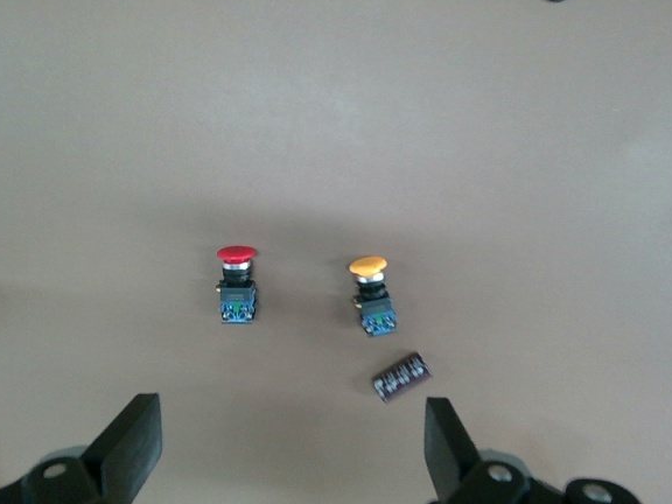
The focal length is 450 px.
> The surface at <368, 77> is how far from the camera?
1) 45.8 cm
2) 28.4 cm
1
> The surface at <316, 243> is how far from the camera?
1) 26.0 cm
2) 49.1 cm
3) 92.6 cm
2
> The surface at <277, 186> is how far from the camera?
1) 133.0 cm
2) 47.7 cm
3) 28.5 cm
4) 79.6 cm
2
> The surface at <109, 277> is how far from the camera?
1) 28.1 cm
2) 48.9 cm
2
> The surface at <553, 204> is how far from the camera?
1) 18.4 cm
2) 49.3 cm
3) 30.1 cm
4) 11.2 cm
2
> The surface at <483, 338> is how far from the camera?
1) 35.2 cm
2) 77.1 cm
3) 23.8 cm
4) 52.1 cm
4
